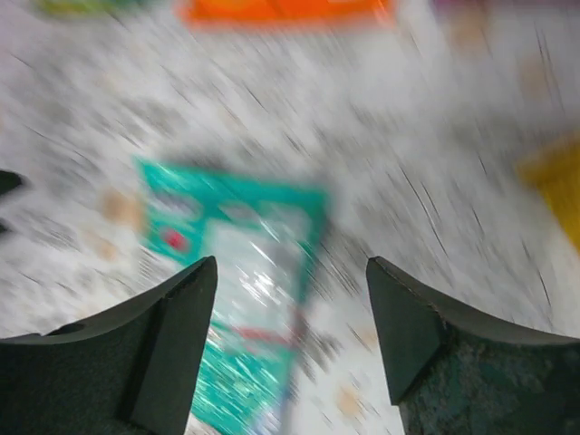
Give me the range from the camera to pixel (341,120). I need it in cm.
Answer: 20.3 centimeters
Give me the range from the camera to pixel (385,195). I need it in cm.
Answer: 19.3 centimeters
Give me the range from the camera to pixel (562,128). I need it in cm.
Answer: 15.7 centimeters
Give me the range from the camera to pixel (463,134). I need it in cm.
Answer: 17.5 centimeters
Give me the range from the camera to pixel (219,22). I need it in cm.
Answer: 22.5 centimeters
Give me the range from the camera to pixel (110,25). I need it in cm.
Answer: 28.8 centimeters
